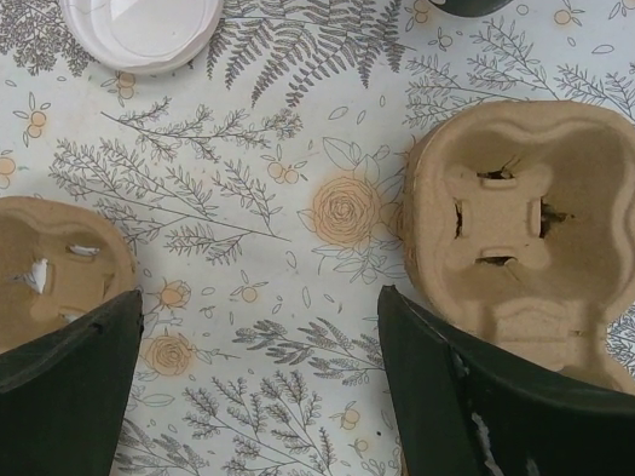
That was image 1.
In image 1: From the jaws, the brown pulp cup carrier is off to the right as seen in the photo.
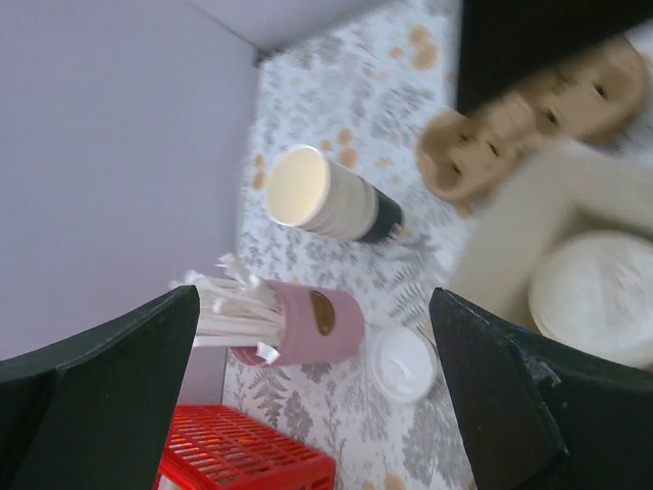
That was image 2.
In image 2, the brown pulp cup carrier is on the right.
